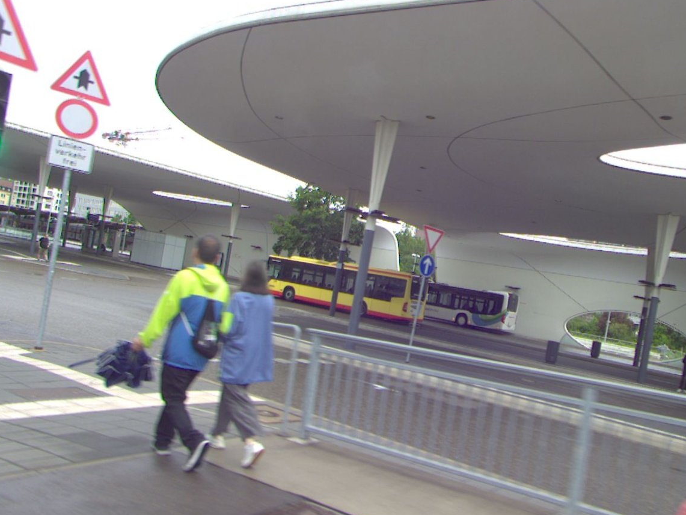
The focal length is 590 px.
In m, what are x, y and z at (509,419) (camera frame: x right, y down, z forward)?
(3.16, 2.96, 10.83)

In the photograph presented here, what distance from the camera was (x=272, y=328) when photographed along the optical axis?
4819 millimetres

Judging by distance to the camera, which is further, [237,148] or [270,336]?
[237,148]

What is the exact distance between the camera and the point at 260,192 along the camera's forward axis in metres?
47.5

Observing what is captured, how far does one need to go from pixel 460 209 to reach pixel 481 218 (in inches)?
84.2

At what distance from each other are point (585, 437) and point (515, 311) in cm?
3440

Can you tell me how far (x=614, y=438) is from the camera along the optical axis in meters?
10.8

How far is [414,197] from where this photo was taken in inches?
1186

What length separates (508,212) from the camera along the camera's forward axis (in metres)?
29.1

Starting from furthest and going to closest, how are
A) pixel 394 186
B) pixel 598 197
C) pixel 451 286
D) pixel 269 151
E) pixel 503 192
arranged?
pixel 451 286 → pixel 394 186 → pixel 269 151 → pixel 503 192 → pixel 598 197

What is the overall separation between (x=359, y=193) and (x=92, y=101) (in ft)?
75.3

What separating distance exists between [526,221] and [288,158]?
12686mm

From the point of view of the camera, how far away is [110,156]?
138 ft

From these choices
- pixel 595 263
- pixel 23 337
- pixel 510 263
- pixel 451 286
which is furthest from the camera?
pixel 451 286

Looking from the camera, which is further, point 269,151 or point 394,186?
point 394,186

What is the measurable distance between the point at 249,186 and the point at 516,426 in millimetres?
39319

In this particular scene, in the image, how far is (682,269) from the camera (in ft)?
126

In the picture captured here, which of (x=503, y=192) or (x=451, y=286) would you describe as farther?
(x=451, y=286)

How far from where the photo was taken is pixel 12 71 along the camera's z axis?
6534mm

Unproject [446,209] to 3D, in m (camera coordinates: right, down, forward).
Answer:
(5.65, -2.50, 32.00)

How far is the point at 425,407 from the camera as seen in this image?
10.6 metres

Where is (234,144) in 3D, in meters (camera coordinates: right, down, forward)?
(-4.58, -4.63, 26.64)

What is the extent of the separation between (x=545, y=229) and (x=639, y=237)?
5.04 m
